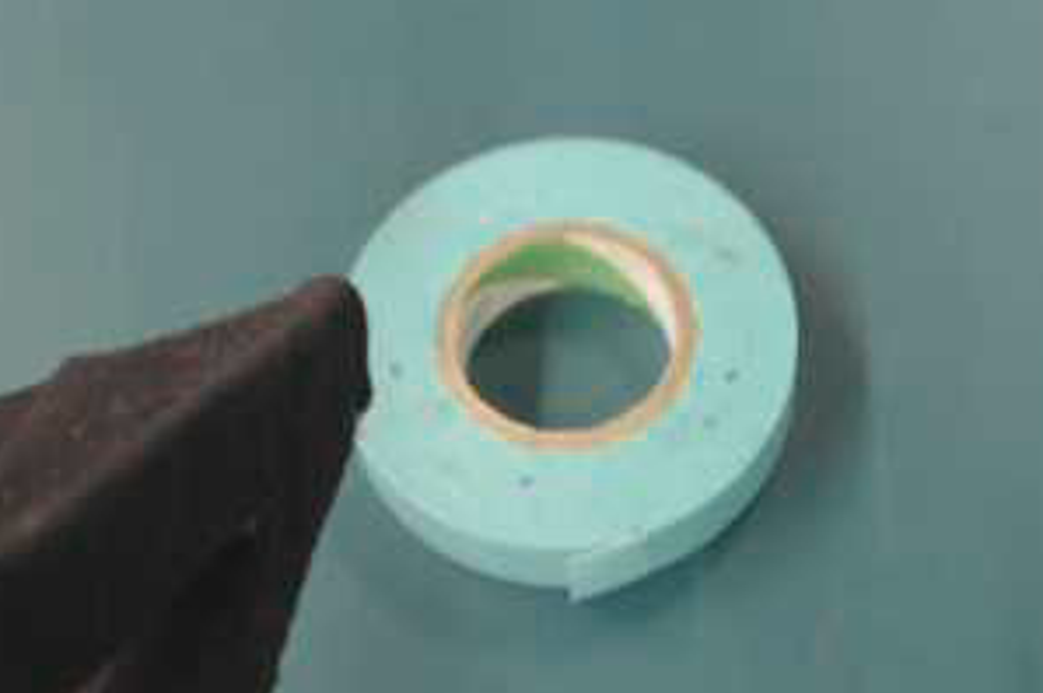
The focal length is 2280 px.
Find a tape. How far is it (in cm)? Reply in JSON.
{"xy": [582, 512], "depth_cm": 25.0}
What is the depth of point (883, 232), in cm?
28.0
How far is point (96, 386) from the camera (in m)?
0.124
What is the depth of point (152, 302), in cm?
27.6
